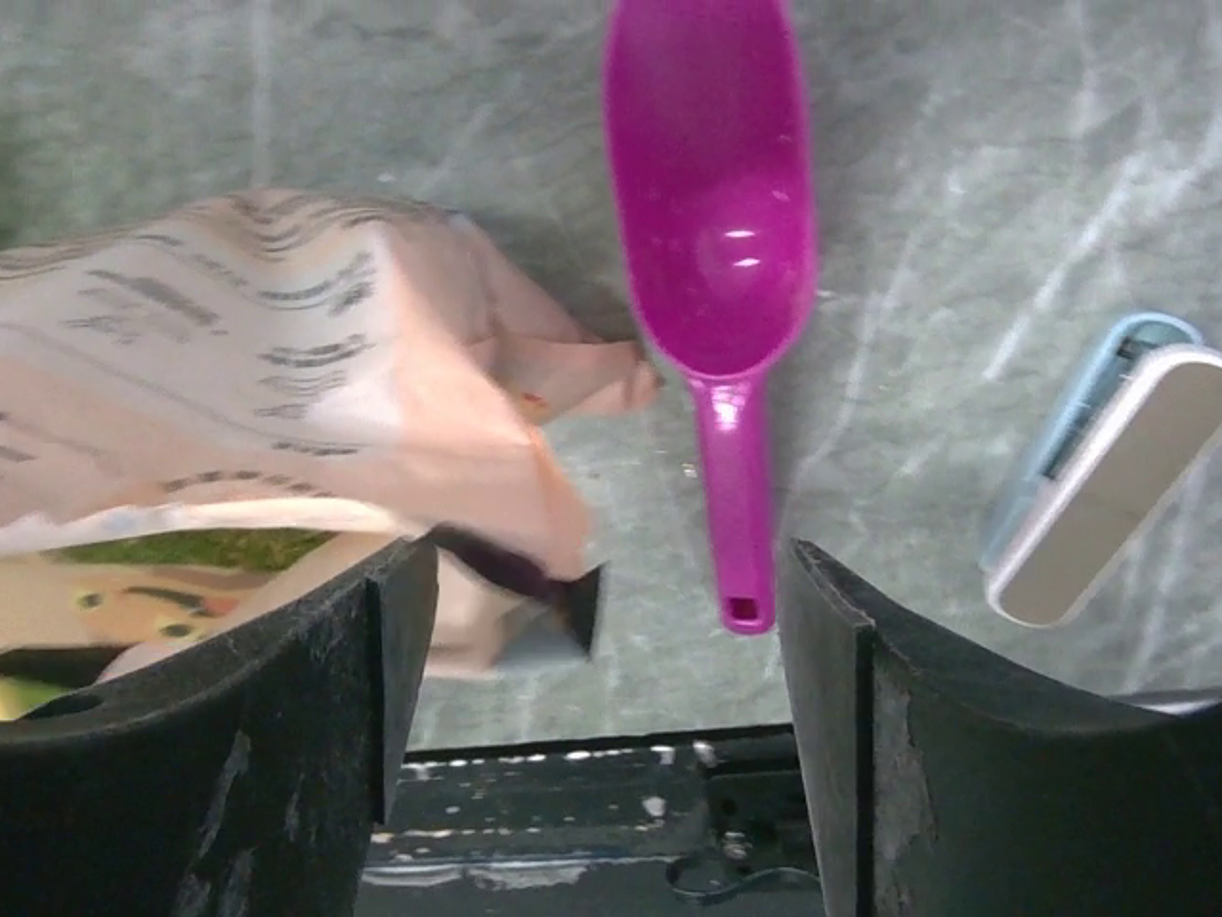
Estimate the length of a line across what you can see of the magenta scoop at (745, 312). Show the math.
Real size ≈ 5.3 cm
Edges: (638, 320), (810, 308)
Size in pixels = √((810 - 638)² + (320 - 308)²) = 172 px
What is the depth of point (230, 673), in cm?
8.8
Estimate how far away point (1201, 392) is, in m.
0.233
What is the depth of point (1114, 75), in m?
0.252
